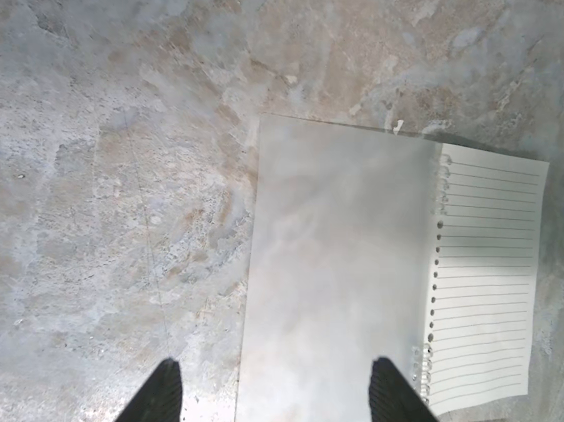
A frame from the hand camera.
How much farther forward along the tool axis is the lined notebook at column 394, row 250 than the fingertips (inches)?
6.0 inches
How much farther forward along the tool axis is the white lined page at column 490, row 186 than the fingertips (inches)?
8.1 inches
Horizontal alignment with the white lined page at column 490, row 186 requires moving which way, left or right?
Right
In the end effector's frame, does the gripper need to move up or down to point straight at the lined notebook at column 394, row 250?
Down
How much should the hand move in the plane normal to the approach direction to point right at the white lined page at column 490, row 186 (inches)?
Right: 7.5 inches; down: 2.3 inches
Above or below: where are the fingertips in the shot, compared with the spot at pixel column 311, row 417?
Above
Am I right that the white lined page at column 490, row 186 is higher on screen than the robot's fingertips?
Yes
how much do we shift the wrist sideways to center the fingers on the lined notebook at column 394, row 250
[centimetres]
Right: 9.4 centimetres
